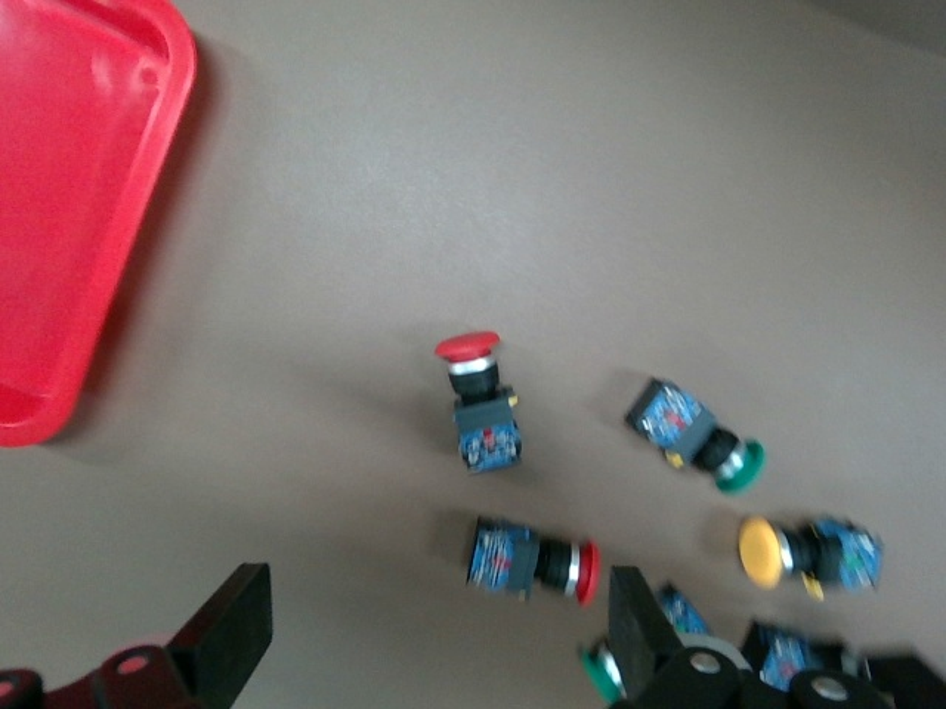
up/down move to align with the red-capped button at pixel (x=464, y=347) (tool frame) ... 5.5 centimetres up.
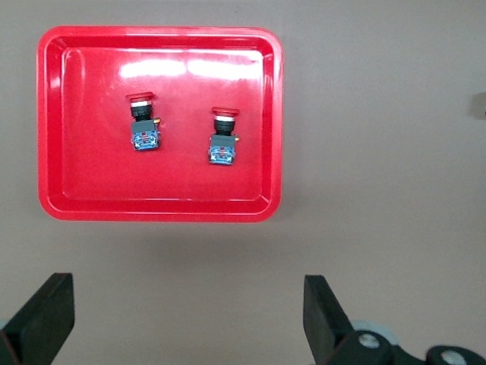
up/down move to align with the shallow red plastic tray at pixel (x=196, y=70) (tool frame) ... 12.0 centimetres up.
